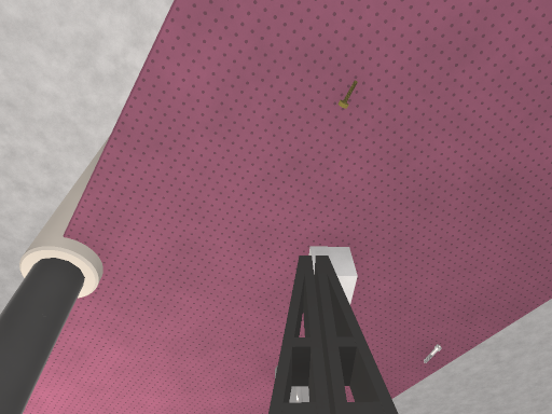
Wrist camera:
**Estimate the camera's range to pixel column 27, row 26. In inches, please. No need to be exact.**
I'd say 41 in.

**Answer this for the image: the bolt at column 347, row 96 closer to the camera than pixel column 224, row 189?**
Yep

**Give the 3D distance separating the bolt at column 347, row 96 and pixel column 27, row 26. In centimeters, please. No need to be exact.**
approx 108 cm

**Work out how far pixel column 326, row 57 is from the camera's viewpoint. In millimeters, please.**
That's 343 mm.

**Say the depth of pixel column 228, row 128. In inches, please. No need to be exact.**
About 15 in from the camera.

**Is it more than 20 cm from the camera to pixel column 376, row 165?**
Yep

